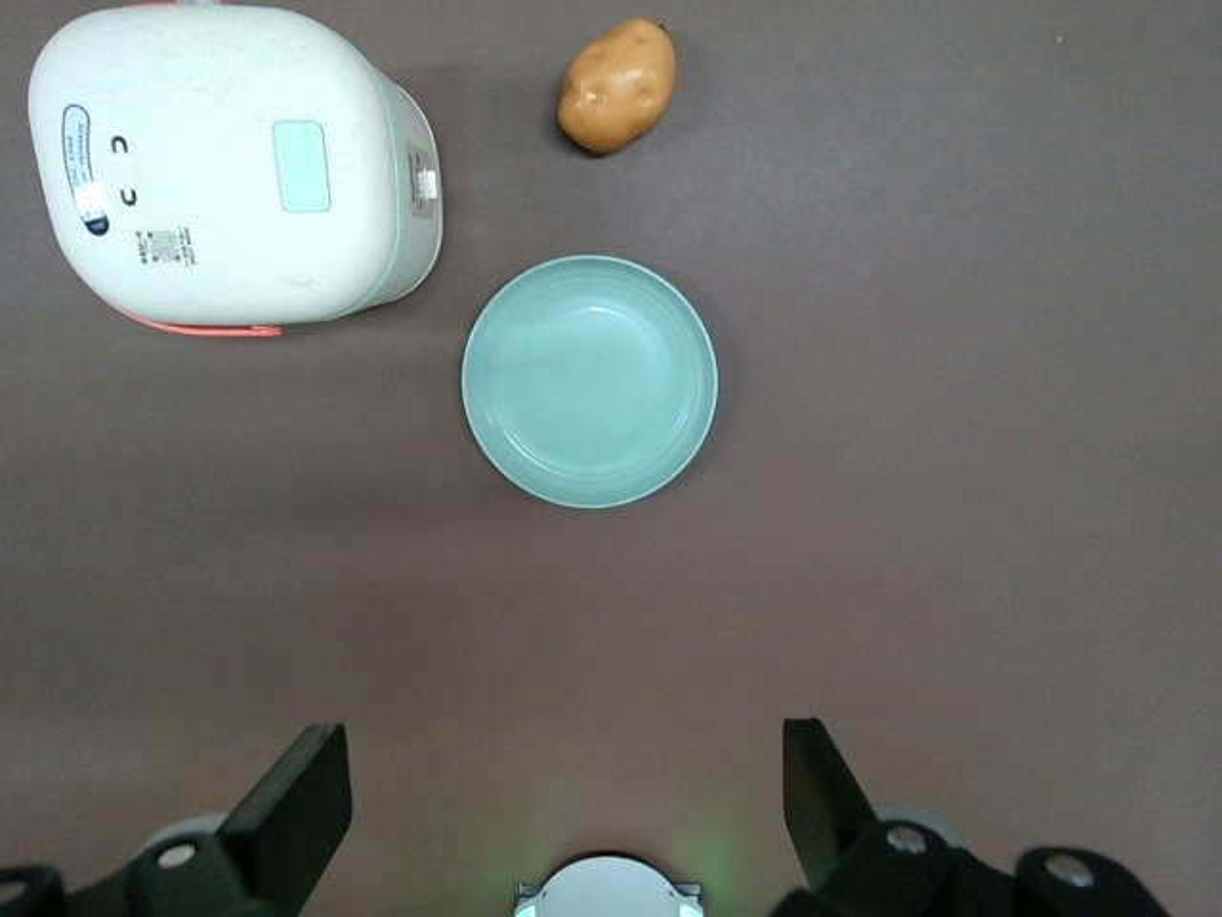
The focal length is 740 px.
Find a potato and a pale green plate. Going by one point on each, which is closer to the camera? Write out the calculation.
Potato: pixel (617, 83), depth ≈ 48.5 cm
Pale green plate: pixel (592, 381), depth ≈ 58.7 cm
Compare the depths: 48.5 < 58.7
Closer: potato
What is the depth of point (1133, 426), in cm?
59.9
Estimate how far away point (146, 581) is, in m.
0.64
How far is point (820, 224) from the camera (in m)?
0.56
